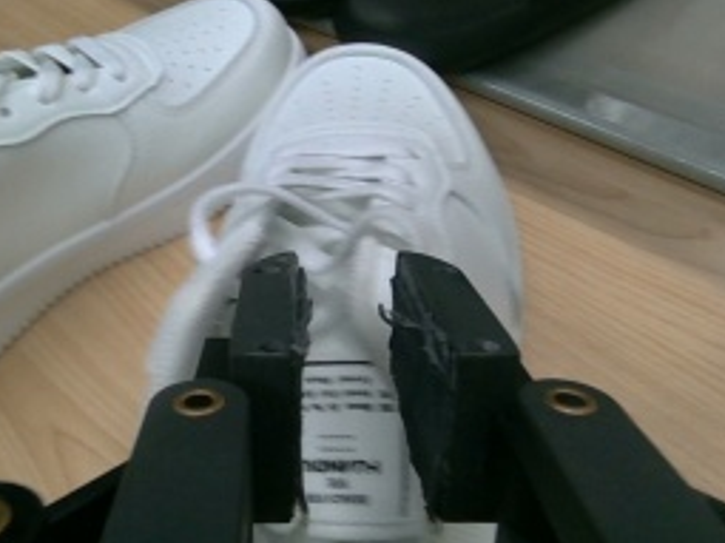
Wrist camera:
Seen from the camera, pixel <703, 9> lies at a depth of 32 cm.
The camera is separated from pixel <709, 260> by 24 cm.
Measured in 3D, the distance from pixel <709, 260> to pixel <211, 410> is 23 cm.
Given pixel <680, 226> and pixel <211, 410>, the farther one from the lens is pixel <680, 226>.
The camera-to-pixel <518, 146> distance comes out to 29 cm.
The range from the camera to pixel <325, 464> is 13 cm.
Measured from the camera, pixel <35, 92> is 21 cm away.
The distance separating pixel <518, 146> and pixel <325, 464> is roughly 20 cm.
